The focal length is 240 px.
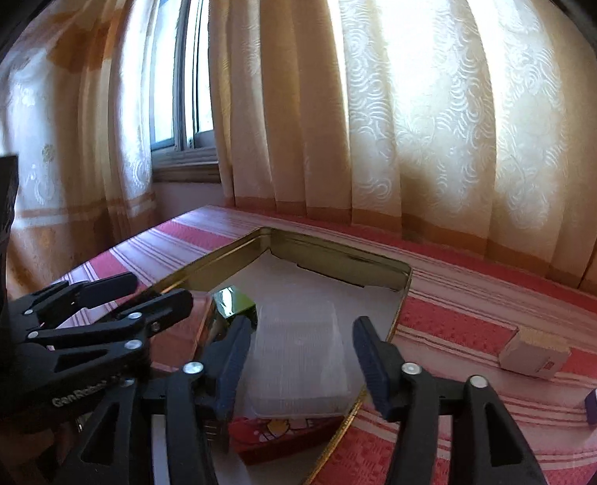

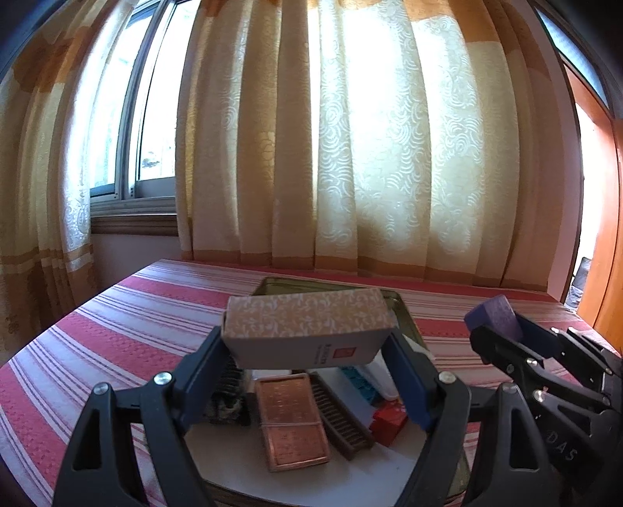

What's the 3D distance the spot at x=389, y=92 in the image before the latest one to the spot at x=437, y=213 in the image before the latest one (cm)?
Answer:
21.5 centimeters
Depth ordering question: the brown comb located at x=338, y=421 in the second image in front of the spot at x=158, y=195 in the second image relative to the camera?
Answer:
yes
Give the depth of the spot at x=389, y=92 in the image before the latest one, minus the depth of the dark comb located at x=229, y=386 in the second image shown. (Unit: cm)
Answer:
16.1 centimeters
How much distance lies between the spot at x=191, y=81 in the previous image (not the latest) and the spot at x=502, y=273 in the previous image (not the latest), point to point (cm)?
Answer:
105.5 centimeters
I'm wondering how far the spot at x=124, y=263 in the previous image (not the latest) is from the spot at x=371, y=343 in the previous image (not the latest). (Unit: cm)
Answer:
41.4 centimeters
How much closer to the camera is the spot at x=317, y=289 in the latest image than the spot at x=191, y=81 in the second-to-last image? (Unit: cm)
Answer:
33.7 centimeters
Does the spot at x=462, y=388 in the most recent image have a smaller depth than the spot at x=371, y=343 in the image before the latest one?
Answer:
yes
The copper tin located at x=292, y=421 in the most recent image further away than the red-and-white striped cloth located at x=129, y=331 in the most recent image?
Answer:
no
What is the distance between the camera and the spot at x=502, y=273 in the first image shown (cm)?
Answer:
28.8 centimeters
